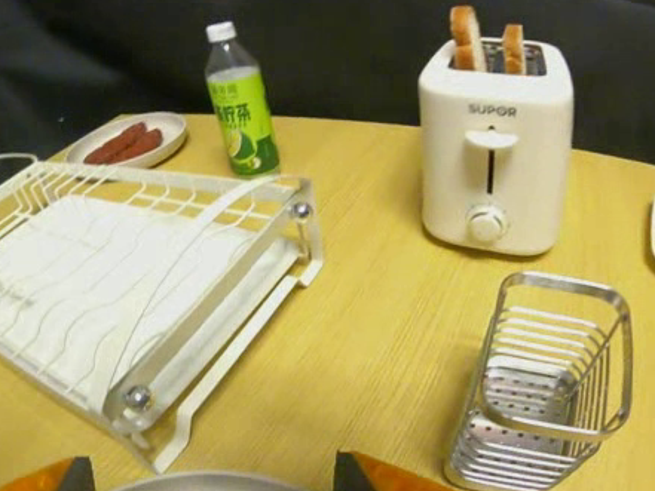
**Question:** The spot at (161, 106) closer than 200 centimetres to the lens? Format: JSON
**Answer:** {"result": true}

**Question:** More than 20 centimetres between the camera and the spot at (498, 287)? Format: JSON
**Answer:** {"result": true}

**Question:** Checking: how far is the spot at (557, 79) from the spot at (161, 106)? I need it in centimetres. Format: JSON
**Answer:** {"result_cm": 74}

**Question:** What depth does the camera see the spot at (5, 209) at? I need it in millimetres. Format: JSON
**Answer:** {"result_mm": 564}

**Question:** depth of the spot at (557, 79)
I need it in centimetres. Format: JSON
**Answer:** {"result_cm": 33}

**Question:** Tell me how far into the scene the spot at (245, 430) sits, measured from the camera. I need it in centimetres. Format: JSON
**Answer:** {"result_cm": 29}

